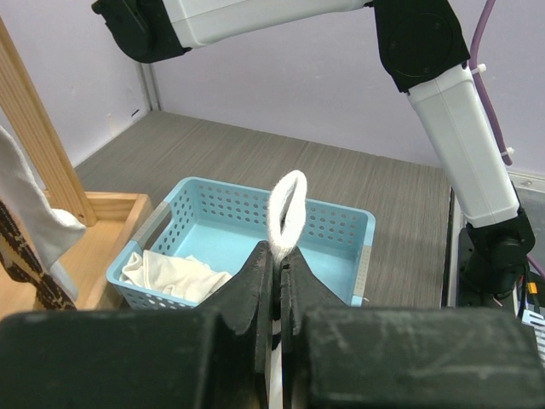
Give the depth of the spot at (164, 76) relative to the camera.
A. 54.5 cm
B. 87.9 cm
B.
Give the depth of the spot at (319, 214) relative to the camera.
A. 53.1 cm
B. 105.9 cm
A.
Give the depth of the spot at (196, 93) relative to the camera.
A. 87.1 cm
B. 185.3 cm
A.
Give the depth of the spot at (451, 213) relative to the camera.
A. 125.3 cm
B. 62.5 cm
B.
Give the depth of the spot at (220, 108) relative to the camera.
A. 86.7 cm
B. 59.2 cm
A.
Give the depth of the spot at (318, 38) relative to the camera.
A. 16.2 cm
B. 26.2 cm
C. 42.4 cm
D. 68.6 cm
D.
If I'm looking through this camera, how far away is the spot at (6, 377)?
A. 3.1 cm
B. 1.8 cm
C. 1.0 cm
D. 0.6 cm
A.
